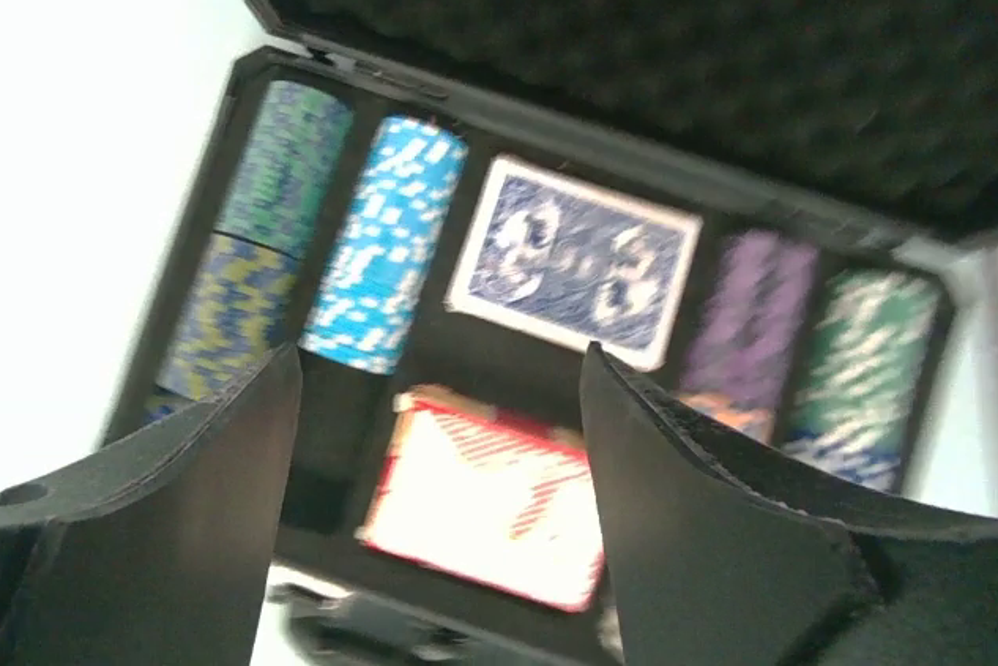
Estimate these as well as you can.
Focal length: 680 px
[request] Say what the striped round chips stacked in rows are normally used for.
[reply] They are normally used for placing bets in games such as poker.
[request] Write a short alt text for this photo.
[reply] A gripper's two dark jaws reach over an open black case holding rows of colourful poker chips and two decks of cards.
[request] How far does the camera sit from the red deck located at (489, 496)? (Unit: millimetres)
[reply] 273
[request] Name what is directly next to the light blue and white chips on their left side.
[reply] A row of green and yellow patterned chips is next to them on the left.
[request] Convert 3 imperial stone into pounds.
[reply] 3 stone is equal to 42 pounds.
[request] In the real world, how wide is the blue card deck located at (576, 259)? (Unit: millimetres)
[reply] 91
